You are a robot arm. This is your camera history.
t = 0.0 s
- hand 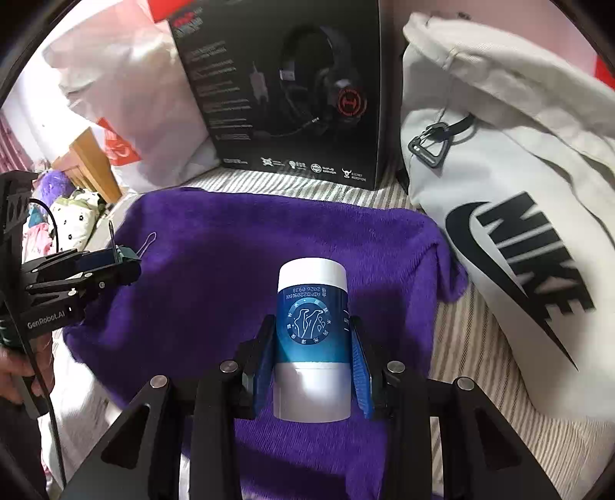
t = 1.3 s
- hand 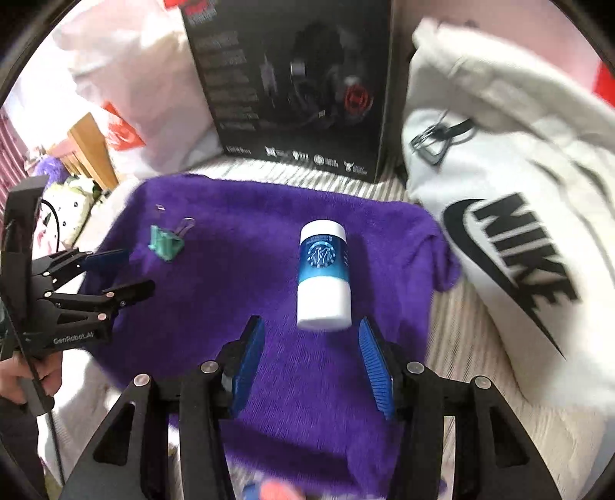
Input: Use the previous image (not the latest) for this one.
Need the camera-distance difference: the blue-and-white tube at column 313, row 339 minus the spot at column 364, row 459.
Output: -2.0 cm
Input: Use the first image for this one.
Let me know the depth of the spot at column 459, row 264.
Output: 16.6 cm
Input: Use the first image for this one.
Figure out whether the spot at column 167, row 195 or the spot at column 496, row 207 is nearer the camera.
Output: the spot at column 496, row 207
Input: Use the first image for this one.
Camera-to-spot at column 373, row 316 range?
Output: 16.4 cm
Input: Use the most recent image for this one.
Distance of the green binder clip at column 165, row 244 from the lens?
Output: 20.3 cm
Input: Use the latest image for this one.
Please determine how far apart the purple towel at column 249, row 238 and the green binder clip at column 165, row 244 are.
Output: 8.9 cm
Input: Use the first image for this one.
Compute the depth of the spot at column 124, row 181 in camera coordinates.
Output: 28.3 cm
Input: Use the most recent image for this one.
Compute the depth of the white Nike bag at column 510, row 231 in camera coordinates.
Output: 11.3 cm
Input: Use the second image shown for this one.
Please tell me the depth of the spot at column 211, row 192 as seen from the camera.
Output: 22.0 cm
